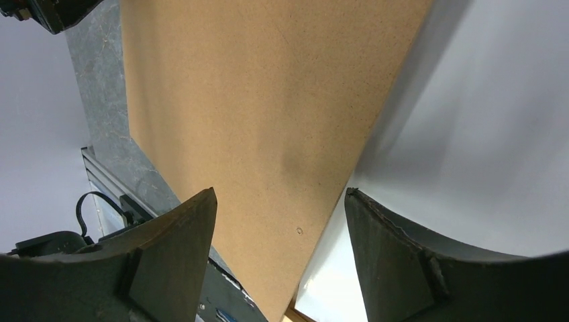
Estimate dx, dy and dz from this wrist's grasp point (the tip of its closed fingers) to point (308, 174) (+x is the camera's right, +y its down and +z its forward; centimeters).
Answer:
(1.7, -0.9, 2.5)

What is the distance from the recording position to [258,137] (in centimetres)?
19.8

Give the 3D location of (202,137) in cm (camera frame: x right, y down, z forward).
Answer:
(-6.9, -2.1, 24.9)

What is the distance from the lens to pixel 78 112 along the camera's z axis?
57.7 centimetres

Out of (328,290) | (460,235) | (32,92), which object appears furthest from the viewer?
(32,92)

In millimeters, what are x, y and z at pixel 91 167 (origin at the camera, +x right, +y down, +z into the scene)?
(-388, 11, 583)

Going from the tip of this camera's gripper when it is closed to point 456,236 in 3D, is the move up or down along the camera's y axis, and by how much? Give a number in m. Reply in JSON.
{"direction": "down", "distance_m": 0.019}

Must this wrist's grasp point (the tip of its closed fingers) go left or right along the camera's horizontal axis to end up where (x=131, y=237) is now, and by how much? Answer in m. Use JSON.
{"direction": "left", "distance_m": 0.043}

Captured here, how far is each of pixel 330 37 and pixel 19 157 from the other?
0.65 m

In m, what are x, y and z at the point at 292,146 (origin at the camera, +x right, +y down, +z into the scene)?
(0.006, -0.009, 0.179)

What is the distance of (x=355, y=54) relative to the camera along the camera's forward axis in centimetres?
13.6

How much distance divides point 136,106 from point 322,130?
0.27 meters

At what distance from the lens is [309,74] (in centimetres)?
15.7

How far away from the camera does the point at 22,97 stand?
507 millimetres

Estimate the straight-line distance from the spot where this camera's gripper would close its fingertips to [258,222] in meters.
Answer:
0.08

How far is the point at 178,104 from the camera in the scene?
26.6cm

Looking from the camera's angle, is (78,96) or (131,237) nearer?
(131,237)

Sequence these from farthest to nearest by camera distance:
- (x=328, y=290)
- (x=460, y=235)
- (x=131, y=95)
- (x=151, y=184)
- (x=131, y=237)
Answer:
(x=151, y=184), (x=131, y=95), (x=328, y=290), (x=460, y=235), (x=131, y=237)

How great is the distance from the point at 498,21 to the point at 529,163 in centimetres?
5.5

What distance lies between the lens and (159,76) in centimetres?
27.6

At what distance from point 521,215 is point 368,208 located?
6.5 centimetres

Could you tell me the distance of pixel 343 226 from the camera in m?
0.18

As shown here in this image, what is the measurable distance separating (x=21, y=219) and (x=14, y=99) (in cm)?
23.3

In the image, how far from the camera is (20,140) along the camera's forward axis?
1.726 feet

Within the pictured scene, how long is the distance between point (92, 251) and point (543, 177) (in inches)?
5.96

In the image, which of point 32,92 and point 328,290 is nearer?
point 328,290

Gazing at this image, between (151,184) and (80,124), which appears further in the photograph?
(80,124)
